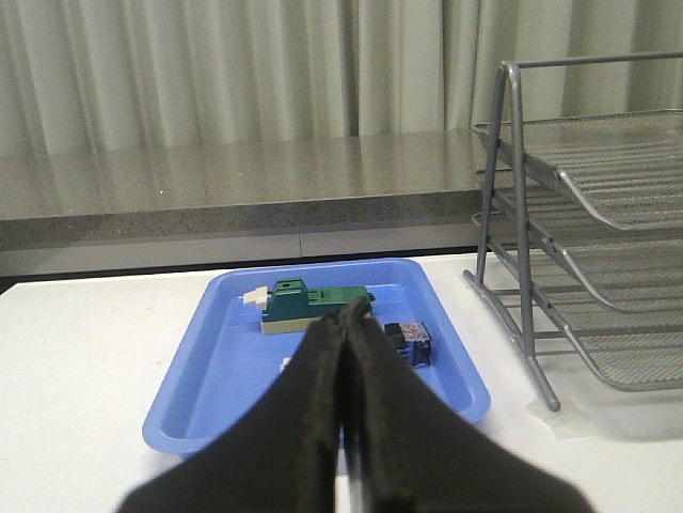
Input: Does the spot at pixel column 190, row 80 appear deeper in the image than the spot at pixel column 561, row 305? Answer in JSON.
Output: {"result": true}
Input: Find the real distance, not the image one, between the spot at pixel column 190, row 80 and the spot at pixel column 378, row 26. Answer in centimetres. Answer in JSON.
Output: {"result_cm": 45.3}
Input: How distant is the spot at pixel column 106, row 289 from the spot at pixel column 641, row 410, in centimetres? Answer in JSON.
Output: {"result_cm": 63.2}
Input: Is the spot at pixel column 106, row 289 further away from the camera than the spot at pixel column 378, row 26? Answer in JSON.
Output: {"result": false}
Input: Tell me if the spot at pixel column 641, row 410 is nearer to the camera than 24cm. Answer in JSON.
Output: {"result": false}
